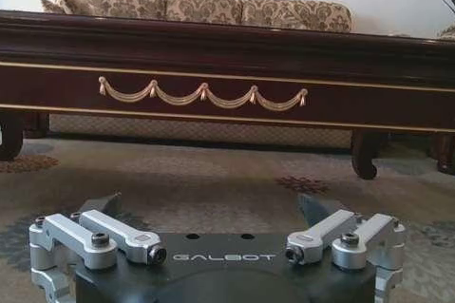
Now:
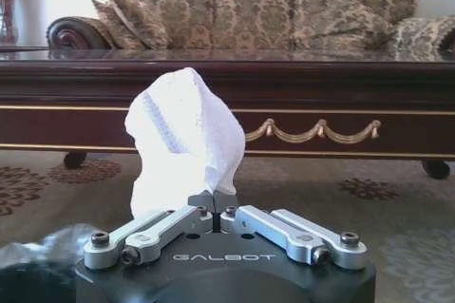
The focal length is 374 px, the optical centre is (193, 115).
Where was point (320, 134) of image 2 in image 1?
[252, 100]
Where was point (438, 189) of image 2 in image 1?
[366, 186]
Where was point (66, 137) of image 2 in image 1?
out of view
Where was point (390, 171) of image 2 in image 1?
[324, 172]
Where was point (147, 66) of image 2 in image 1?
[84, 21]
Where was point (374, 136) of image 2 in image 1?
[303, 104]
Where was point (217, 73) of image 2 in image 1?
[154, 33]
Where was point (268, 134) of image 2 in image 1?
[202, 98]
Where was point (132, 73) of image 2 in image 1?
[68, 28]
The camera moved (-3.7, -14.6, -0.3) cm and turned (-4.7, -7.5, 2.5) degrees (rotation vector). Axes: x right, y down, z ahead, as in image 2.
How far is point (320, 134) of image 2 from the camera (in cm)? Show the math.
In image 1: (252, 100)
Lens distortion: small
Corrected for the turn = (252, 100) rotated by (4.7, 7.5, -2.5) degrees = (303, 64)
Parallax in y = 64 - 134 = -70 px
Pixels from centre = 64 - 115 = -51 px
Depth = (focal length * move down - pixels from centre * move ahead) / parallax = (374 * (-14.6) - (-51) * (-0.3)) / (-70) = (-5460.4 - 15.3) / (-70) = -5475.7 / (-70) = 78.2 cm
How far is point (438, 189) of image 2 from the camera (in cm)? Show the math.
In image 1: (366, 186)
Lens distortion: small
Corrected for the turn = (366, 186) rotated by (4.7, 7.5, -2.5) degrees = (430, 149)
Parallax in y = 149 - 189 = -40 px
Pixels from centre = 149 - 115 = 34 px
Depth = (focal length * move down - pixels from centre * move ahead) / parallax = (374 * (-14.6) - 34 * (-0.3)) / (-40) = (-5460.4 - (-10.2)) / (-40) = -5450.2 / (-40) = 136.3 cm
